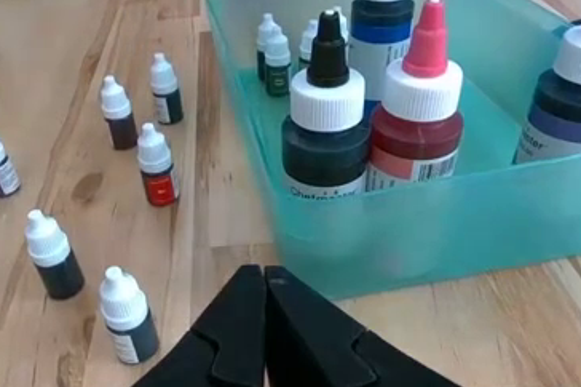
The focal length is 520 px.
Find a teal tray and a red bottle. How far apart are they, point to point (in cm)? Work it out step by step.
Teal tray: pixel (505, 216), depth ~ 20.3 cm
Red bottle: pixel (417, 117), depth ~ 19.3 cm
Offset in the image plane ~ 5.3 cm
Depth offset = 20.3 - 19.3 = 1.0 cm
Total distance = sqrt(offset in the image plane**2 + depth offset**2) = sqrt(5.3**2 + 1.0**2) = 5.4 cm
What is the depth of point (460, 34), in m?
0.366
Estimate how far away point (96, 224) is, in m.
0.288
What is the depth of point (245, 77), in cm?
39.9
